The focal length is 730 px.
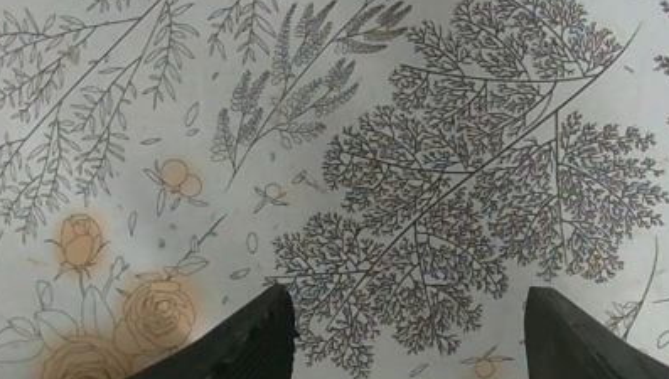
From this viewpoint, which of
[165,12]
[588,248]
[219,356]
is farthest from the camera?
[165,12]

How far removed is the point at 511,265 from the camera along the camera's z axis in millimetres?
248

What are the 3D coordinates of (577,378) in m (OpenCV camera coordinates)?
(0.035, 0.027, 0.100)

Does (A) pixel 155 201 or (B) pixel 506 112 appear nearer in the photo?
(B) pixel 506 112

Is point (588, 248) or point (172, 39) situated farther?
point (172, 39)

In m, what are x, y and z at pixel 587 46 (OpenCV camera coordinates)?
(0.085, -0.048, 0.239)

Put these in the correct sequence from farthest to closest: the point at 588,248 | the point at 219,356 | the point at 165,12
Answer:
the point at 165,12, the point at 588,248, the point at 219,356

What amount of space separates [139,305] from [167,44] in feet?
0.313

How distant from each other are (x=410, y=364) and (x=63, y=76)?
0.163 metres

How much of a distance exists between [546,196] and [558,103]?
3.2 cm

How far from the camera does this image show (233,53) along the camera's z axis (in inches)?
10.37

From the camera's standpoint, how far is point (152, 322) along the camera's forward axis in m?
0.275

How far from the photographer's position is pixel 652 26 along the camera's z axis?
0.235m

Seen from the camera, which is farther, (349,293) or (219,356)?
(349,293)

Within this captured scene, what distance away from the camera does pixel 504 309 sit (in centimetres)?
25.0

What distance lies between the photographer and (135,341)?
27.7 centimetres

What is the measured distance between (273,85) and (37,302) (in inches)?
4.78

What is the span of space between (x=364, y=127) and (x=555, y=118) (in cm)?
6.6

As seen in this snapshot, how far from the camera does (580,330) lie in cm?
10.9

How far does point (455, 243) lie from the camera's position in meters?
0.252

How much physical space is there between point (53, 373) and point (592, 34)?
232 millimetres

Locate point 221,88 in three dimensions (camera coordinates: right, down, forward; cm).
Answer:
(-3.9, -3.5, 26.5)

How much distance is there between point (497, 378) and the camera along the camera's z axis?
25.1 centimetres
